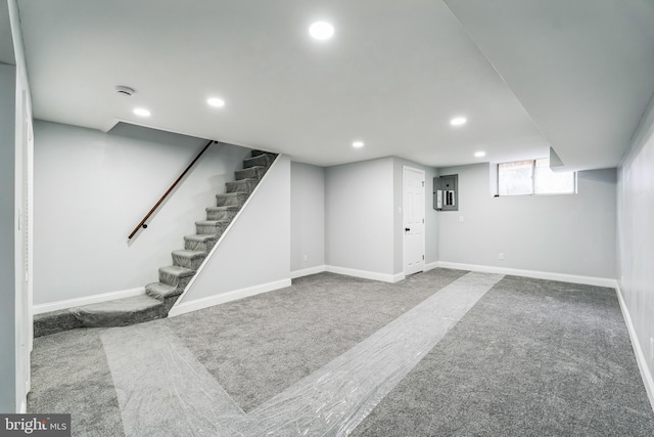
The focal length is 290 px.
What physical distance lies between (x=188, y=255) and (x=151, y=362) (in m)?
1.59

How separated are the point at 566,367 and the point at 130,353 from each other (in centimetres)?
364

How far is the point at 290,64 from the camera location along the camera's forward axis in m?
2.03

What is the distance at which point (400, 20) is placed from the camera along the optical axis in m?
1.56

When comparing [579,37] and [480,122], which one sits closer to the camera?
[579,37]

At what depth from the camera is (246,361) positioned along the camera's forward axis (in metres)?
2.42

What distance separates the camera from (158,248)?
13.2ft

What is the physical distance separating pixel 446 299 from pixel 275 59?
372 cm

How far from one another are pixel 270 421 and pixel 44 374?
191 cm

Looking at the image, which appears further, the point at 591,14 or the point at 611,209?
the point at 611,209

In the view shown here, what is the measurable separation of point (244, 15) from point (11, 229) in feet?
4.95

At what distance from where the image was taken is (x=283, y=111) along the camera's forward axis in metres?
2.94

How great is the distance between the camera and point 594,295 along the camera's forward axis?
170 inches

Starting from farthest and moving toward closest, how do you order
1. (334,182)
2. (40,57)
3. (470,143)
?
1. (334,182)
2. (470,143)
3. (40,57)

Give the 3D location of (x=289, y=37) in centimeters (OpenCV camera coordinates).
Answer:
(-22, -106, 171)

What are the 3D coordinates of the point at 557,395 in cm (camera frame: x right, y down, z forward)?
(155, 119, 196)

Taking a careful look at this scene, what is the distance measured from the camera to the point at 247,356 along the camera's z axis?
251 centimetres

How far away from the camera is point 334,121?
10.7 ft

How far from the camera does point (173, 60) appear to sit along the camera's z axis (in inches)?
78.5

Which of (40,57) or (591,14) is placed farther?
(40,57)

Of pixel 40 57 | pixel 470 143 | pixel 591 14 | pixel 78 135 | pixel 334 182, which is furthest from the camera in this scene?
pixel 334 182

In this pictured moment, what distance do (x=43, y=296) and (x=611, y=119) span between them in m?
5.63

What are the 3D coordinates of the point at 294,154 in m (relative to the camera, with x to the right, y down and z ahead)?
(-0.54, -1.09, 4.92)
